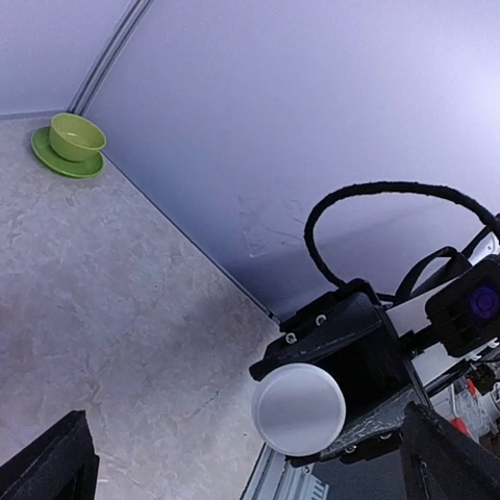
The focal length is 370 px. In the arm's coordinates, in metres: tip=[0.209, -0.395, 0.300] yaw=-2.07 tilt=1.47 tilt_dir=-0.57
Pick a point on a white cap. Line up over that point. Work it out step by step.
White cap: at (298, 406)
Going straight down, the gripper lands: below the picture
Error right in the picture ≈ 0.015 m
Error up in the picture ≈ 0.010 m
Picture right, in the arm's axes = (cos(yaw), sin(yaw)) = (cos(-2.07), sin(-2.07)) = (-0.479, -0.878)
Picture up, in the arm's axes = (-sin(yaw), cos(yaw)) = (0.878, -0.479)
Move = error right × picture right + error up × picture up = 0.015 × (-0.479, -0.878) + 0.010 × (0.878, -0.479) = (0.002, -0.018) m
Target = tip + move = (0.209, -0.395) + (0.002, -0.018) = (0.211, -0.413) m
Distance to move = √(0.002² + (-0.018)²) = 0.018 m
Lined up before the move (within 0.02 m)? 0.018 < 0.02, so yes
